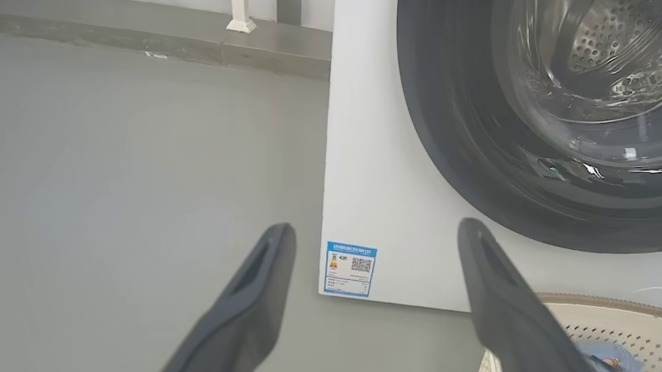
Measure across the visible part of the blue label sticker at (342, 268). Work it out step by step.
Real span ≈ 6.2 cm
Opposite edges: (326, 266), (373, 273)
Span in the image = √((373 − 326)² + (273 − 266)²) = 48 px
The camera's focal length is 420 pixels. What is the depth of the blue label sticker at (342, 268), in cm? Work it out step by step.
Depth = focal length × real span / span in the image = 420 × 6.2 / 48 = 54.2 cm
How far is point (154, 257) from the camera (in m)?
0.619
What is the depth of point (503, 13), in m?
0.353
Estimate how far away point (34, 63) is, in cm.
100.5
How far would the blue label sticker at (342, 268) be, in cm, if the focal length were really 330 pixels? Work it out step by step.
Depth = focal length × real span / span in the image = 330 × 6.2 / 48 = 42.6 cm
